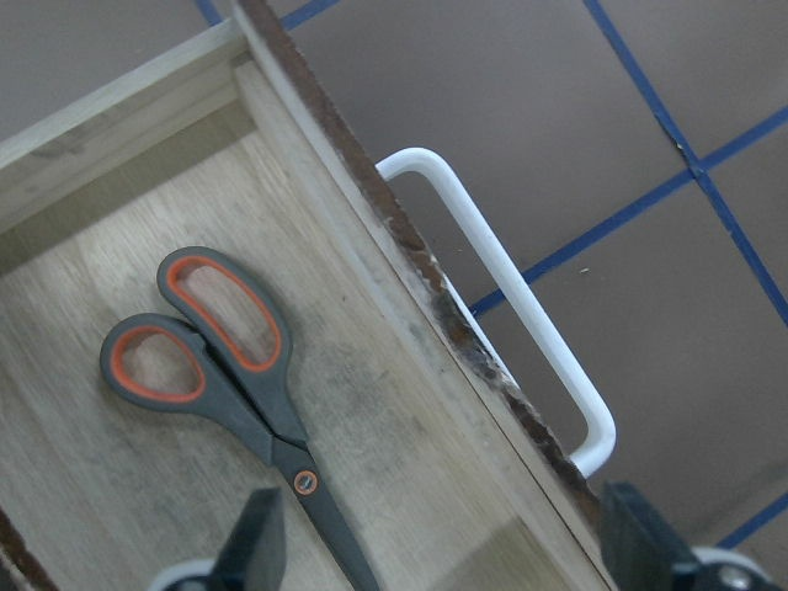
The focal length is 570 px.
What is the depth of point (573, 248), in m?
0.409
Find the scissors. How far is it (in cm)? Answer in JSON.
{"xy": [239, 393], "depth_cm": 25.9}
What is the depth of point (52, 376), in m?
0.254
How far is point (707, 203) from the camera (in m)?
0.418
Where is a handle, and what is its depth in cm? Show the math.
Position in the image: (261, 378)
Edges: (219, 363), (280, 313)
Apparent span = √((280 − 219)² + (363 − 313)²) = 79 px
Physical span ≈ 3.5 cm
Depth = focal length × physical span ÷ apparent span = 570 × 3.5 ÷ 79 = 25.3 cm
